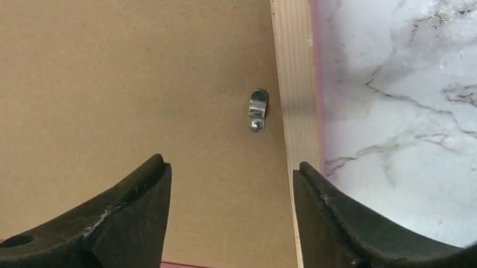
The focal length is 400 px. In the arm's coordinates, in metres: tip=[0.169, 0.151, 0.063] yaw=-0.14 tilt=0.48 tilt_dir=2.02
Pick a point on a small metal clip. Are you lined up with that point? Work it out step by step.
Small metal clip: pixel (257, 111)
Where the gripper would land: (261, 117)
Gap right in the image ≈ -0.003 m
Gap up in the image ≈ 0.004 m
Image right, in the arm's axes = (cos(yaw), sin(yaw)) = (cos(-0.14), sin(-0.14)) = (0.990, -0.140)
Image up, in the arm's axes = (-sin(yaw), cos(yaw)) = (0.140, 0.990)
Move = gap right × image right + gap up × image up = -0.003 × (0.990, -0.140) + 0.004 × (0.140, 0.990) = (-0.002, 0.004) m
Goal = tip + move = (0.169, 0.151) + (-0.002, 0.004) = (0.167, 0.155) m
Length of the move = √((-0.002)² + 0.004²) = 0.004 m
Lined up (within 0.02 m)? 0.004 < 0.02, so yes
